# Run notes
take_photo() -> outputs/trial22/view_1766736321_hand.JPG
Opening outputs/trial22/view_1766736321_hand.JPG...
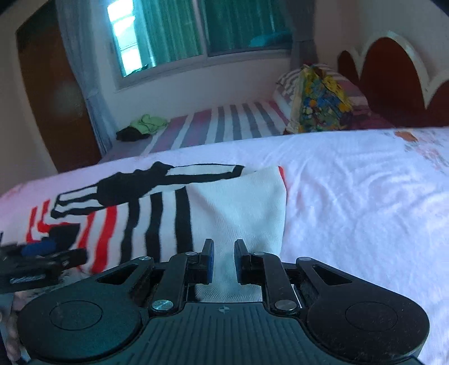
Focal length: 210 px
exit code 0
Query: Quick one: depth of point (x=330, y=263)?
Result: 16.0 cm
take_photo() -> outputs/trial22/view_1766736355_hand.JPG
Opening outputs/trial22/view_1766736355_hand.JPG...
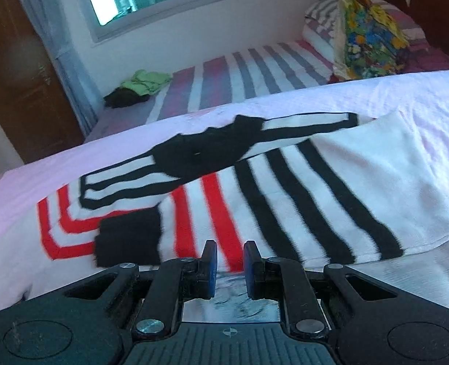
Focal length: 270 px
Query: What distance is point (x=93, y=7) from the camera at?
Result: 133.4 cm
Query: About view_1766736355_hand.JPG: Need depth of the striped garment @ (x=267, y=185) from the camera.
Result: 25.6 cm
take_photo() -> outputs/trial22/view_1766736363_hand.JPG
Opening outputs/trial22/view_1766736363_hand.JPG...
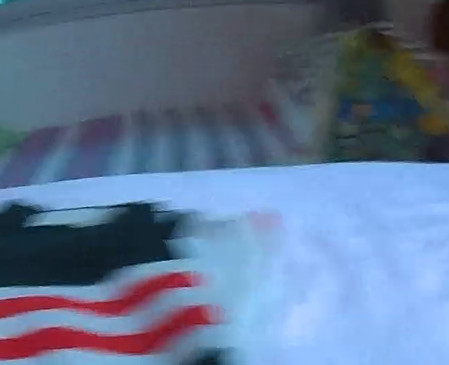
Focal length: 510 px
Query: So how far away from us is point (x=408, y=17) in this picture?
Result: 172.9 cm
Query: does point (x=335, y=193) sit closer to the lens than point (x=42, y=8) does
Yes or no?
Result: yes
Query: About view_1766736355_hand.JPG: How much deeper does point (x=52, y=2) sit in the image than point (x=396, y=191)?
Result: 95.1 cm
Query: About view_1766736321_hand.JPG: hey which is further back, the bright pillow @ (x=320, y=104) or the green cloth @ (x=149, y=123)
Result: the green cloth
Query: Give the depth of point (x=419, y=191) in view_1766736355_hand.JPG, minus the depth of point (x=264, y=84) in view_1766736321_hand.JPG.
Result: -130.0 cm
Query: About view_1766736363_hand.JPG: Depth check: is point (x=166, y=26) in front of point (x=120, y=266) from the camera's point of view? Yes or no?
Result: no
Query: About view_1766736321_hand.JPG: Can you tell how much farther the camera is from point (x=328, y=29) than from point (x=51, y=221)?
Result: 85.2 cm
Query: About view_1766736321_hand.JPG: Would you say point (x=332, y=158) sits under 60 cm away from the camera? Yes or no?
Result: yes
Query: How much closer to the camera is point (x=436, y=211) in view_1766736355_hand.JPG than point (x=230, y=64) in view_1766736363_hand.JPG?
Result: 159.9 cm
